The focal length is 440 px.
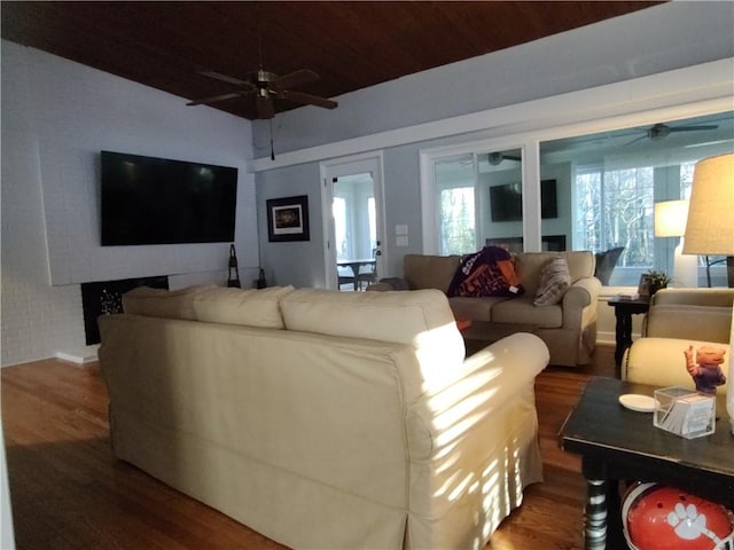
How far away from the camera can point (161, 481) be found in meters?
2.12

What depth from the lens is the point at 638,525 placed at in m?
1.20

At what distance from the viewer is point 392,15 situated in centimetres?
388

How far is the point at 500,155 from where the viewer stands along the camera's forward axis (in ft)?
16.0

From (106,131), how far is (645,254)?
590 cm

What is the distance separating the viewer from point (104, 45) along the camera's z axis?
4.43m

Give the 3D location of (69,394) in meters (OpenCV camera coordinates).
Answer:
(-2.36, 0.95, 3.48)

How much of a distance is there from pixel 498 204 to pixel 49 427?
4455 millimetres

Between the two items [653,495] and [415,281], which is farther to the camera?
[415,281]

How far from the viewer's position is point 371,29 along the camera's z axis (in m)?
4.12

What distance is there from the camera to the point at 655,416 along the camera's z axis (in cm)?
123

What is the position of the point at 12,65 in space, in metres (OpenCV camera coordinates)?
(-3.50, -2.06, 4.33)

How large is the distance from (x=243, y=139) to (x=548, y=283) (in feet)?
16.1

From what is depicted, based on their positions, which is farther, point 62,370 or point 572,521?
point 62,370

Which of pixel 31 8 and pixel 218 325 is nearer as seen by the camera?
pixel 218 325

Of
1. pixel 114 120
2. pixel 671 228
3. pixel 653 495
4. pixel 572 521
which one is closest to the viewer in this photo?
pixel 653 495

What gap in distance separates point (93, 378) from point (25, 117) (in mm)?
2748

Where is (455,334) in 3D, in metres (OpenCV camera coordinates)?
(0.29, 0.19, 1.43)

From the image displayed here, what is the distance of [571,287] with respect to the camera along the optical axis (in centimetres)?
350

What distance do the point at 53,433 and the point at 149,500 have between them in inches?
48.4

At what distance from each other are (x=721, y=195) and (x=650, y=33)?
348 cm

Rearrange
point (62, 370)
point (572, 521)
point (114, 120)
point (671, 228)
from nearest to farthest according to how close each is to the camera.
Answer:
point (572, 521)
point (671, 228)
point (62, 370)
point (114, 120)

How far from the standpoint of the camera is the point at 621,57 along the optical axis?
3.88 meters
